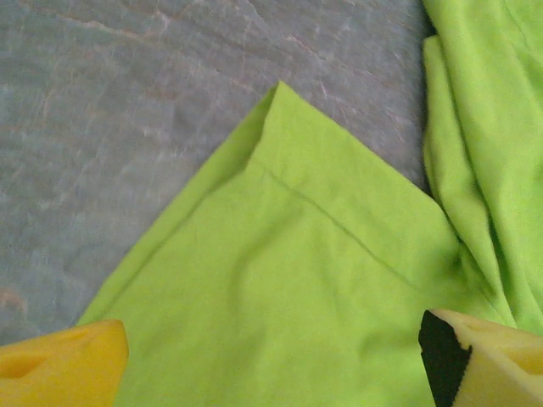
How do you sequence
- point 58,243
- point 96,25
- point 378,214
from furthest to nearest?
point 378,214
point 96,25
point 58,243

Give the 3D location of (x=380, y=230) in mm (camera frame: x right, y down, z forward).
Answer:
(86, 20, 252)

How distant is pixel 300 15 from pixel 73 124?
0.182 m

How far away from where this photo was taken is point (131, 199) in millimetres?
206

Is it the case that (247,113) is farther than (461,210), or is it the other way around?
(461,210)

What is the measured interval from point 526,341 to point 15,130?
24.7 centimetres

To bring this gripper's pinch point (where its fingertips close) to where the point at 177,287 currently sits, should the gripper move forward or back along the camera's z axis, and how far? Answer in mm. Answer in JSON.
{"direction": "forward", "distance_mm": 113}

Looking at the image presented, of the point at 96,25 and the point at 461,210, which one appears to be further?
the point at 461,210

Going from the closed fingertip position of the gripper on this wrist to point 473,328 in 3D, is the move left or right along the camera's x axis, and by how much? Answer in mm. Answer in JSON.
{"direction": "right", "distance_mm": 48}

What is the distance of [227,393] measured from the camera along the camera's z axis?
0.207m

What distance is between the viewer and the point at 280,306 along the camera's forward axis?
0.224 meters

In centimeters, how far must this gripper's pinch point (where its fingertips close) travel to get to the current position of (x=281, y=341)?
13.9

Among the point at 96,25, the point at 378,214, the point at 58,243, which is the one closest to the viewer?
the point at 58,243

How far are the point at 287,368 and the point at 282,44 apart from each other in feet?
0.755

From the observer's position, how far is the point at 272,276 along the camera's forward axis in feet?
0.737

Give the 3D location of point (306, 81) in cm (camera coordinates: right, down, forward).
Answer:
(3.0, -9.2, 25.0)

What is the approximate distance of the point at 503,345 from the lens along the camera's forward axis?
0.069 m

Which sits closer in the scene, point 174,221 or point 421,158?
point 174,221

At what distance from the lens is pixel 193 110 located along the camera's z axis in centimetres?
22.3

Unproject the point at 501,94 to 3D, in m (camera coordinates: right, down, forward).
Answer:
(0.189, -0.088, 0.266)

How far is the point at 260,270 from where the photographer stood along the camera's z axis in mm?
223

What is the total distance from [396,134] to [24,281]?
0.894ft

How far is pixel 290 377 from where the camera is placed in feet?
0.720

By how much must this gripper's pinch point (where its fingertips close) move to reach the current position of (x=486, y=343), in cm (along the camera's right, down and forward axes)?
(4.5, -0.5, -2.4)

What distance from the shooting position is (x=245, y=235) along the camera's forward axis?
8.78 inches

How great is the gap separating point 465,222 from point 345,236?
93 mm

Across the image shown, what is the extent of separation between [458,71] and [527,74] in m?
0.086
